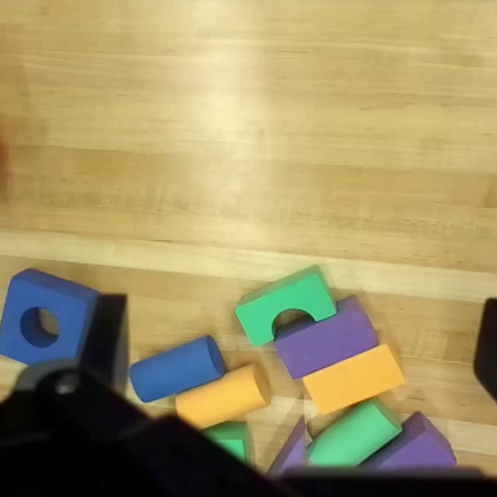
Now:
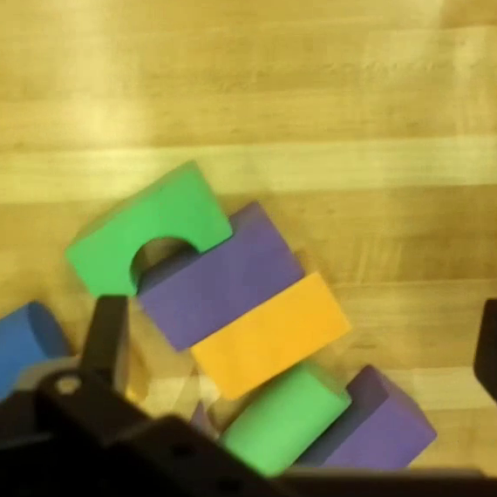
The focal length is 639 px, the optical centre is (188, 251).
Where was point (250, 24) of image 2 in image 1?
[363, 190]
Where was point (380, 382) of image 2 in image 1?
[423, 422]
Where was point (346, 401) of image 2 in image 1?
[398, 429]
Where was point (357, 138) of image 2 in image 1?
[423, 265]
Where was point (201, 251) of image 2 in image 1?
[316, 320]
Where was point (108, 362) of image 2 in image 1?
on the gripper
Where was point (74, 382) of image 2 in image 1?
on the gripper
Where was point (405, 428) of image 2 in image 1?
[433, 454]
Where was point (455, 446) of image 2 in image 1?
hidden
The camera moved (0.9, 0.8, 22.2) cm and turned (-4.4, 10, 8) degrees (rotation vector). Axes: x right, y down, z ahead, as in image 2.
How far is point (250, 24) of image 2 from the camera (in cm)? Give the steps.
Match in image 1: (363, 190)
Lens distortion: small
With the camera's turn undone = (363, 190) rotated by (4.4, -10, -8) degrees = (236, 127)
Disparity in y = 127 - 24 = 103 px
Pixels from centre = 127 - 251 = -124 px
Depth = (focal length · move down - pixels from centre · move ahead) / disparity = (639 · 0.8 - (-124) · 22.2) / 103 = (511.2 - (-2752.8)) / 103 = 3264 / 103 = 31.7 cm
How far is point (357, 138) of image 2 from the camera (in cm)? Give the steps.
Match in image 1: (423, 265)
Lens distortion: small
With the camera's turn undone = (423, 265) rotated by (4.4, -10, -8) degrees = (300, 193)
Disparity in x = 300 - 357 = -57 px
Pixels from centre = 300 - 188 = 112 px
Depth = (focal length · move right - pixels from centre · move ahead) / disparity = (639 · 0.9 - 112 · 22.2) / (-57) = (575.1 - 2486.4) / (-57) = -1911.3 / (-57) = 33.5 cm
